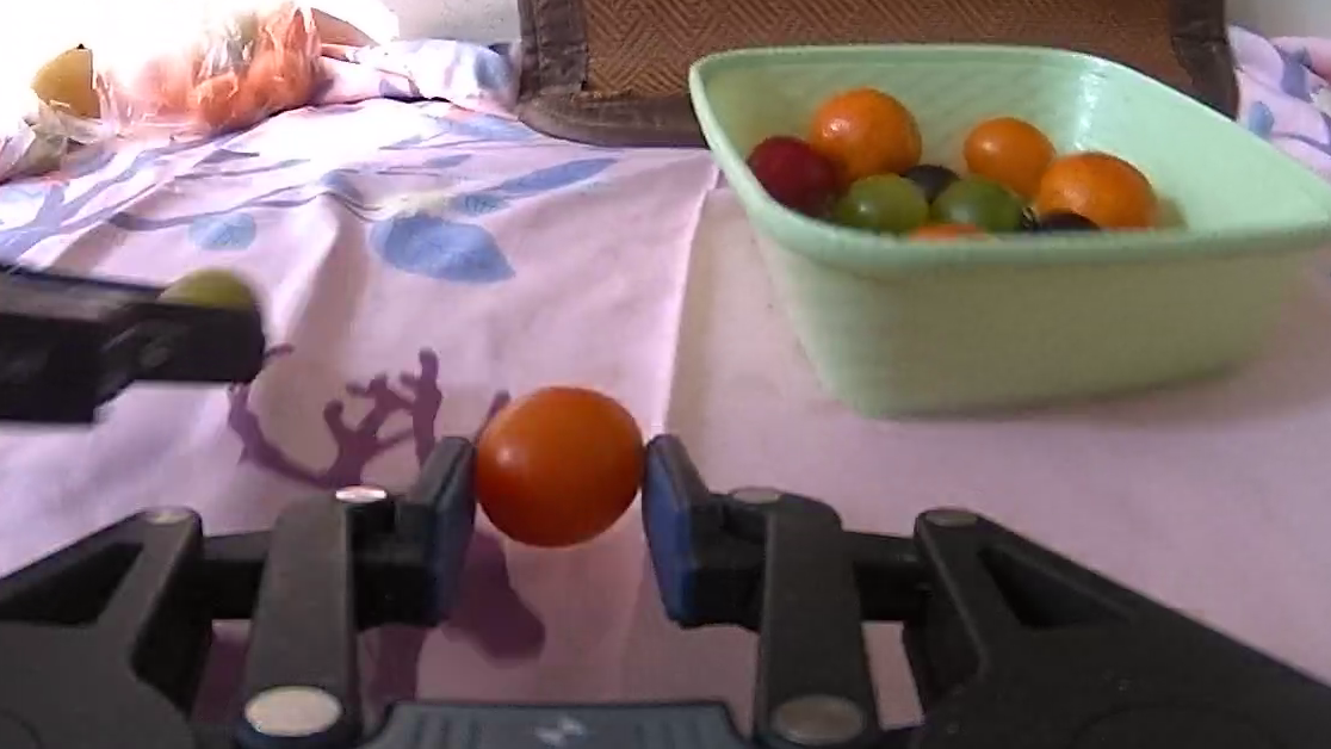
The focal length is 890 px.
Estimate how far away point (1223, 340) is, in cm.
17.7
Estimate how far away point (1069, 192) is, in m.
0.24
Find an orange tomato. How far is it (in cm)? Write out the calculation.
Location: (558, 464)
Opposite edges: (559, 387), (559, 546)
Size in pixels = 546 − 387 = 159 px
Real size ≈ 2.5 cm
Depth = focal length × real size / size in pixels = 890 × 2.5 / 159 = 14.0 cm
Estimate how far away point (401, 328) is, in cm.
25.1
